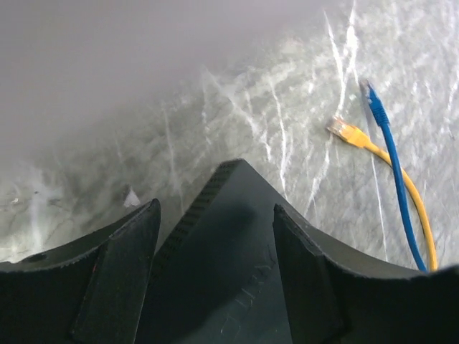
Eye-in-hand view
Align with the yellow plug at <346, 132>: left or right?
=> right
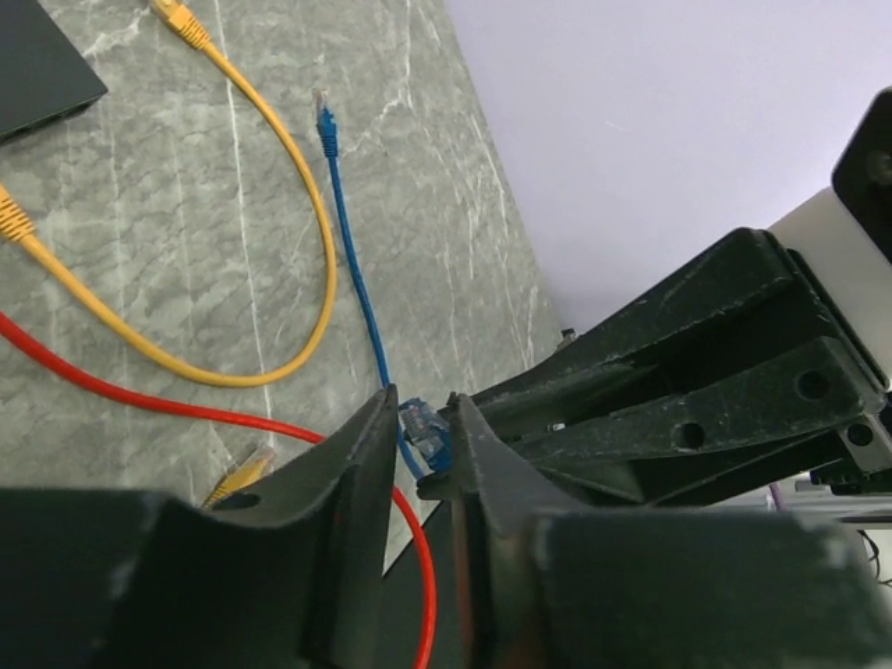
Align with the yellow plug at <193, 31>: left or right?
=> left
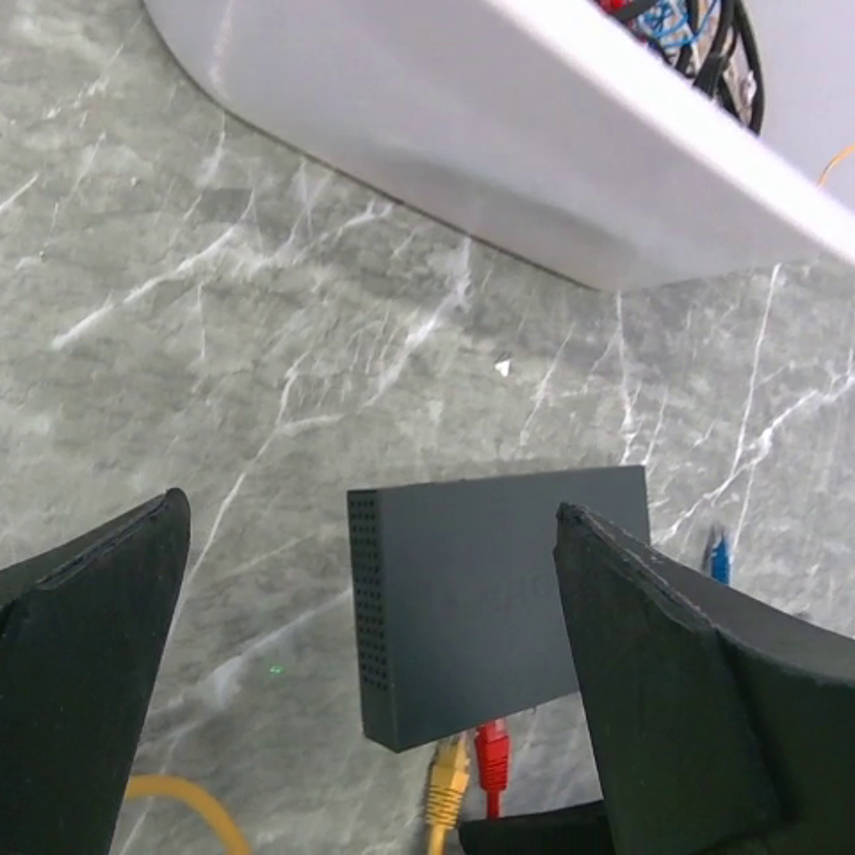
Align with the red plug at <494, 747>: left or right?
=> right
